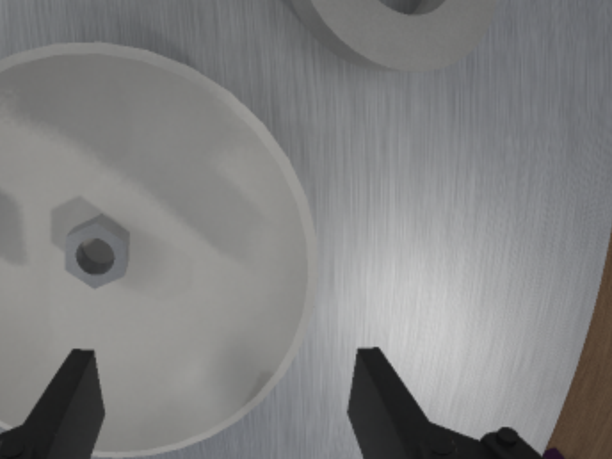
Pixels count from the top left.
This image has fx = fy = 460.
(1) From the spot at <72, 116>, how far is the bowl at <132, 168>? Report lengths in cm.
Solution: 2.5
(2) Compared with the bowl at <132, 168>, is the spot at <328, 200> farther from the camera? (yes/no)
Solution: Yes.
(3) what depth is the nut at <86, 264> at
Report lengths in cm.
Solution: 13.3
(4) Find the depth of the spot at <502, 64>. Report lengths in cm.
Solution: 15.6
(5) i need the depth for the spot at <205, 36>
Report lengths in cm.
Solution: 13.0
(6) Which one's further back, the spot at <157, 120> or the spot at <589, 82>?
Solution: spot at <589, 82>
